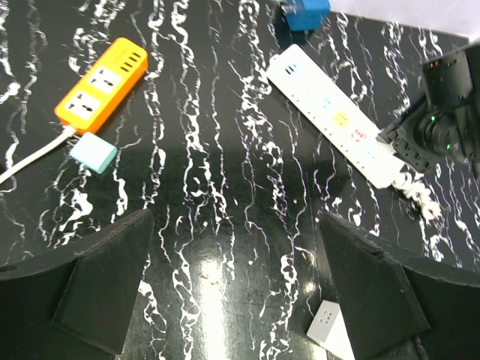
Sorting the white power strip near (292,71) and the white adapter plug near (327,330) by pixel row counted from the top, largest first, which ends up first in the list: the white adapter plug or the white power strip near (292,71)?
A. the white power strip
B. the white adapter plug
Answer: B. the white adapter plug
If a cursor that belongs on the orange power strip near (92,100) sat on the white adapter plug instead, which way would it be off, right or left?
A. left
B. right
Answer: B. right
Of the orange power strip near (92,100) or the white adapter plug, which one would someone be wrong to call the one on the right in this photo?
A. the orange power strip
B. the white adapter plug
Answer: A. the orange power strip
